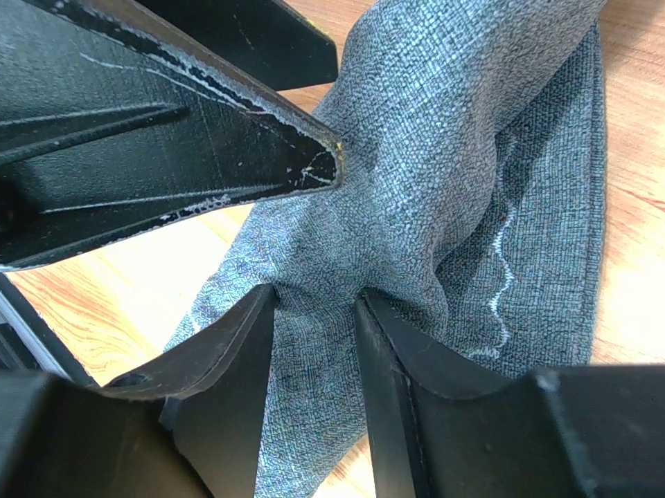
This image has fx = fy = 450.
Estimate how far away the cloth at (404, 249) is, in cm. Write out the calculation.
Actual size ≈ 11.6 cm
Edges: (231, 249), (600, 249)
Size in the image = 600 - 231 = 369 px
Distance from the camera = focal length × actual size / size in the image = 450 × 11.6 / 369 = 14.1 cm
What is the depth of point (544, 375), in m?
0.035
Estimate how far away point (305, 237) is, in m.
0.140
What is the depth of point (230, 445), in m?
0.083
